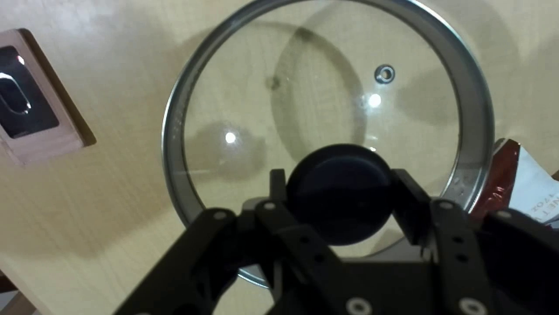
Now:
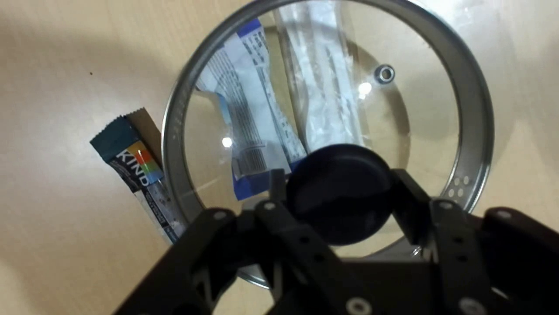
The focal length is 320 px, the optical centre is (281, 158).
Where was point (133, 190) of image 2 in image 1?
out of view
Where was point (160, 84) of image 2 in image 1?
out of view
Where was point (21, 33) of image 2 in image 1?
out of view
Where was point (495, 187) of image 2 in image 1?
out of view
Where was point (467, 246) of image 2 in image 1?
on the gripper
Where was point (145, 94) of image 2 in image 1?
out of view
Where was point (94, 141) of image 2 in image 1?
out of view
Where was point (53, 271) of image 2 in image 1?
out of view
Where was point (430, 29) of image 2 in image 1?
moved
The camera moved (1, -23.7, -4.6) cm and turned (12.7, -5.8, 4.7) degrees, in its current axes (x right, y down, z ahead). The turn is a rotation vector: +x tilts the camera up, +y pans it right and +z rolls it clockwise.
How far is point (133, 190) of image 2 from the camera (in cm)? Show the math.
In image 1: out of view, so can't triangulate
Estimated depth ≈ 28.9 cm
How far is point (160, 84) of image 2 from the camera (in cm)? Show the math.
In image 1: out of view, so can't triangulate
Estimated depth ≈ 27.2 cm
